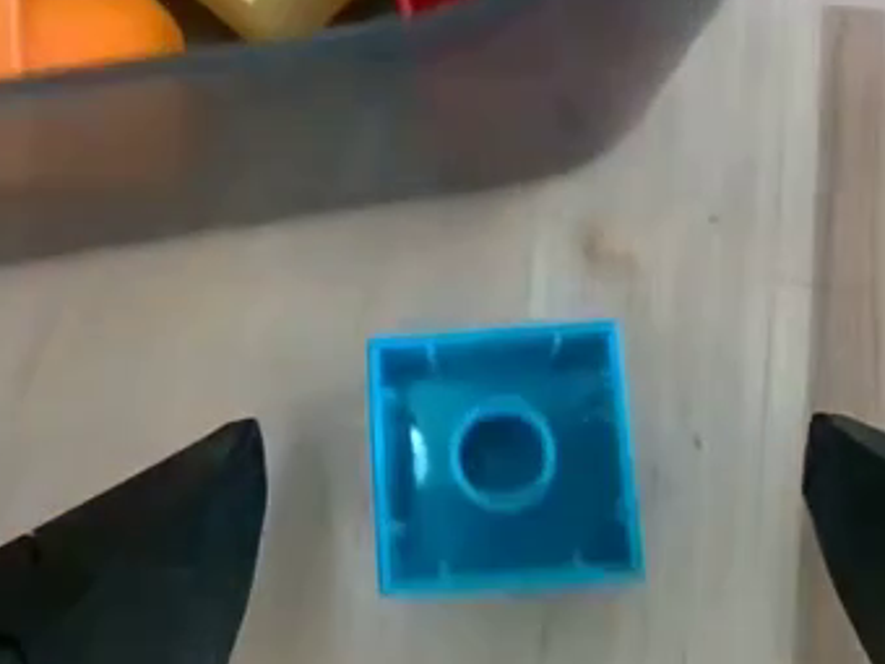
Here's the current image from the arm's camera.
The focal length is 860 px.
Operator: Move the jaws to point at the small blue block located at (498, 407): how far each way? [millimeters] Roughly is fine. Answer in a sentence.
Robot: To center the small blue block located at (498, 407) on the tool axis, the gripper moves 7 mm left and 4 mm up.
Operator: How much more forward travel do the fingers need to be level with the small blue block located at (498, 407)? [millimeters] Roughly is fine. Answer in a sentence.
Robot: Only counting the approach direction, the small blue block located at (498, 407) is forward of the fingertip plane by 11 mm.
